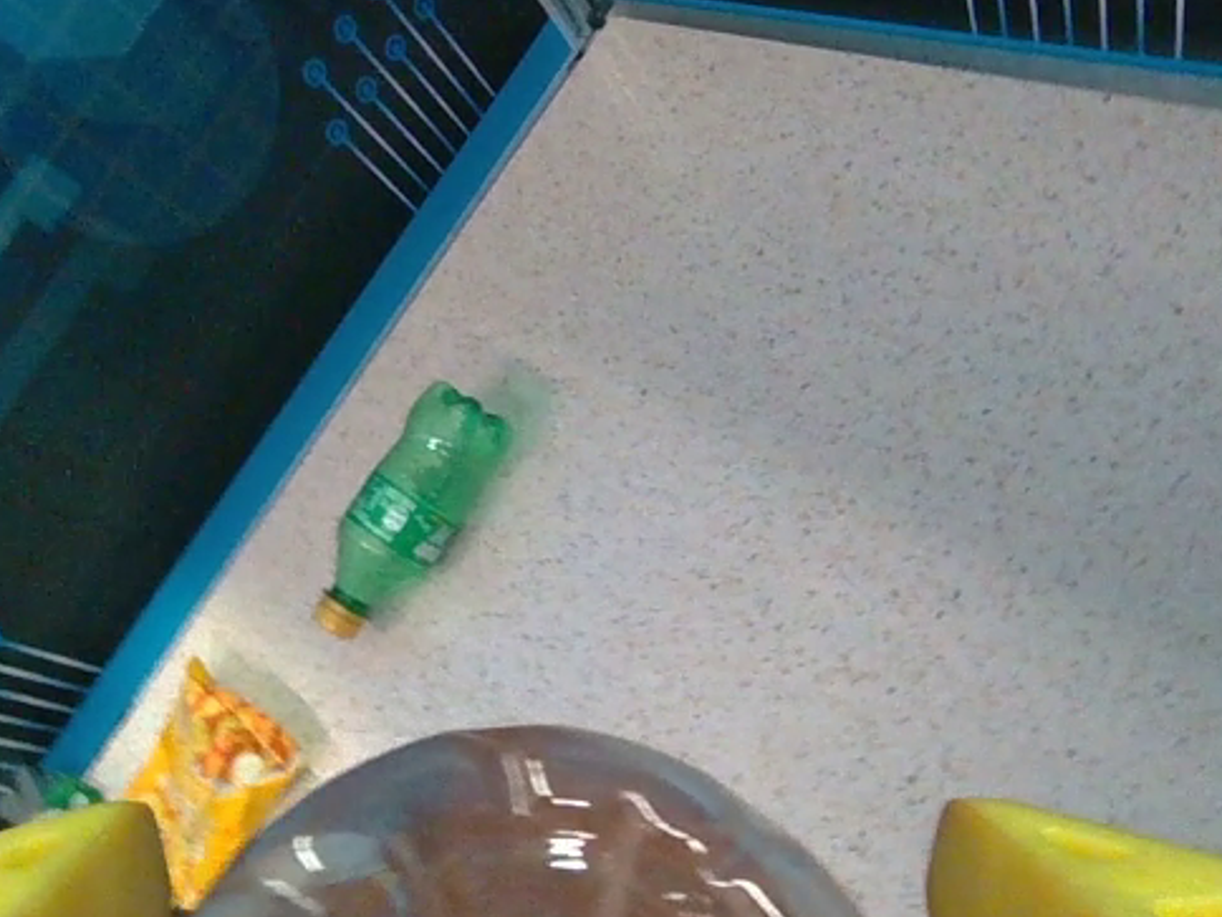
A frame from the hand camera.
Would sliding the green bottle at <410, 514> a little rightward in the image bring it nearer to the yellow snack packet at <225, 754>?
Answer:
no
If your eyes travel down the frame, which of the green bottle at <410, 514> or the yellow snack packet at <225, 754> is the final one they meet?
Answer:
the yellow snack packet
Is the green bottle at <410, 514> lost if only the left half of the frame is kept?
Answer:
no
